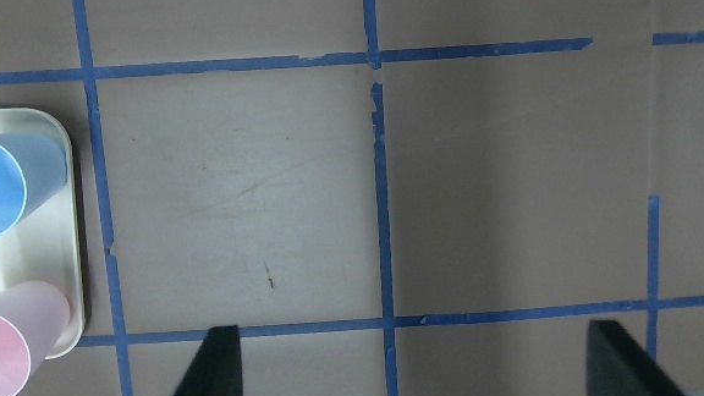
Fingertips to the blue cup located at (7, 183), what's the distance?
1. 118 millimeters
2. 183 millimeters
3. 442 millimeters
4. 284 millimeters
Answer: 3
